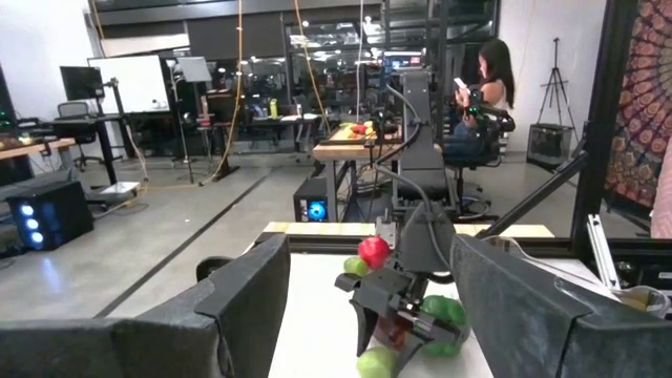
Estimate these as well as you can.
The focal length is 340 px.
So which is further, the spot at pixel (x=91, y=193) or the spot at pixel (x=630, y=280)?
the spot at pixel (x=91, y=193)
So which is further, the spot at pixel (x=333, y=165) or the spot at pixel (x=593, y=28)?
the spot at pixel (x=593, y=28)
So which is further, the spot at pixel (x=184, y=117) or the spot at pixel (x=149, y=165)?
the spot at pixel (x=149, y=165)
